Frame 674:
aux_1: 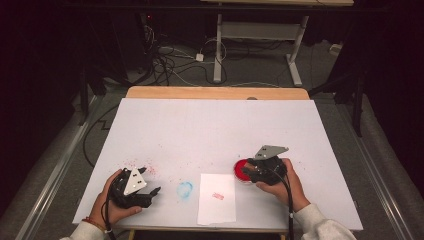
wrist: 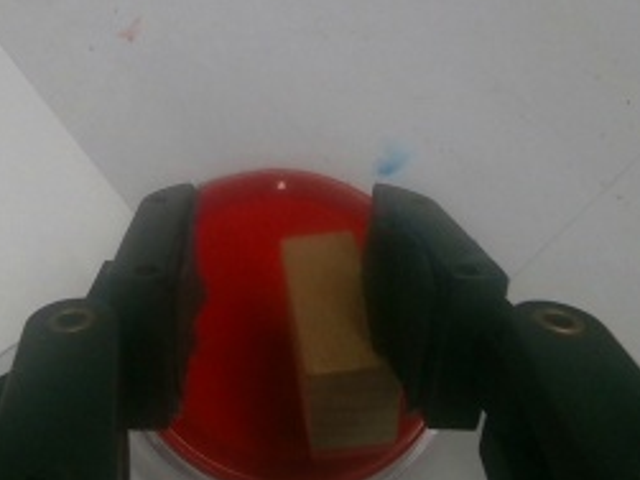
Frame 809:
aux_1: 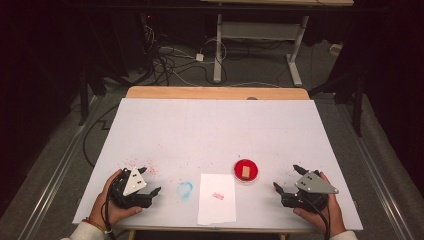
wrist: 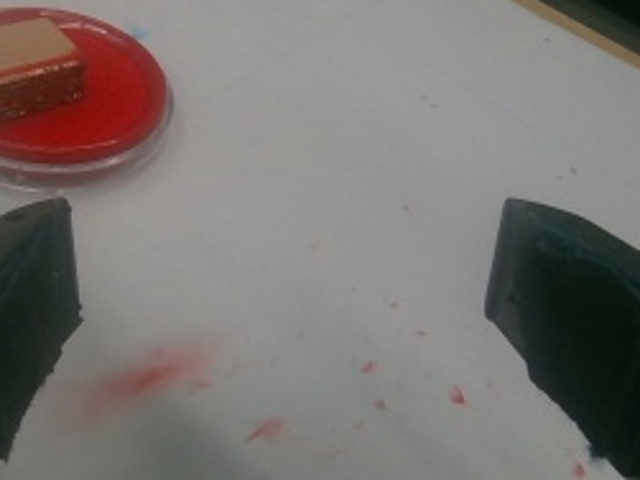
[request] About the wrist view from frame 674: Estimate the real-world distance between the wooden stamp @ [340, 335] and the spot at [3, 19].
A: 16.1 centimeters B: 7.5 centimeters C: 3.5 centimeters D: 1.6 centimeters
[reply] A
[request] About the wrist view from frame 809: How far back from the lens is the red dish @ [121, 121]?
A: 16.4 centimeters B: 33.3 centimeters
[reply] A
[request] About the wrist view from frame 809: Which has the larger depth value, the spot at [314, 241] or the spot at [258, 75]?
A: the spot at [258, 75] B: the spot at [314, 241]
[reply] A
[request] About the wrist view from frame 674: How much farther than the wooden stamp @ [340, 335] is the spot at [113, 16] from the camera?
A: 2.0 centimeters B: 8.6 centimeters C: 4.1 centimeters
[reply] B
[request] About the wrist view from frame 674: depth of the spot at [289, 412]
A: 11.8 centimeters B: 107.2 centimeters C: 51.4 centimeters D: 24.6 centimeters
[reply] A
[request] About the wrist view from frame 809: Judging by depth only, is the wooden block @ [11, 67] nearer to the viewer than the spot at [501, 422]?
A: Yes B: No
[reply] A
